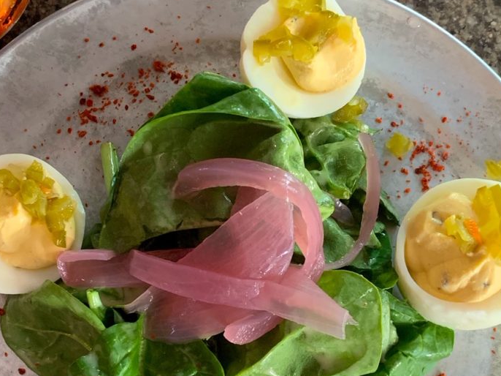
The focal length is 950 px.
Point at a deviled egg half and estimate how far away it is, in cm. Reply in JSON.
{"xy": [471, 253], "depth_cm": 26.7}
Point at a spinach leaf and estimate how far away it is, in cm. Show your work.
Pixel: (193, 140)
Endpoints: (98, 235), (276, 107)
Span in the image = sqrt((276 - 98)^2 + (235 - 107)^2) = 219 px
Actual span: about 6.2 cm
Depth = focal length * actual span / span in the image = 950 * 6.2 / 219 = 26.9 cm
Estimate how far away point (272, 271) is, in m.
0.266
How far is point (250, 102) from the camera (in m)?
0.265
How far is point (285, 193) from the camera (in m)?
0.259
